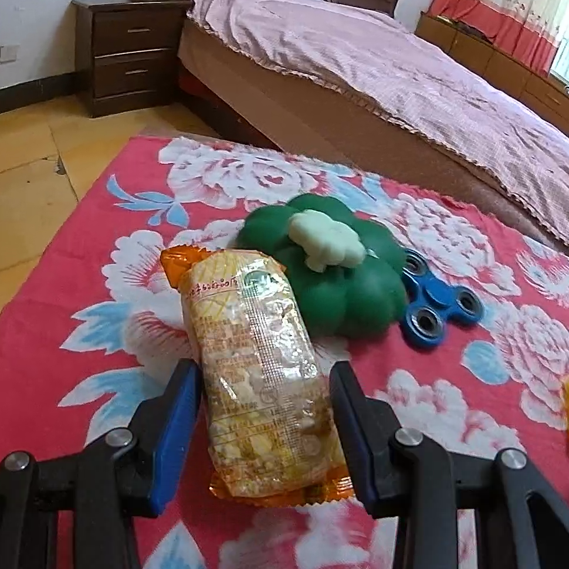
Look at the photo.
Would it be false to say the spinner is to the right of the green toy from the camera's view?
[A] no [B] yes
[A] no
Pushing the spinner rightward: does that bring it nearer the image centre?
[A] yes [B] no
[B] no
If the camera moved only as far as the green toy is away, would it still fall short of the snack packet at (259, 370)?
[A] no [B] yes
[A] no
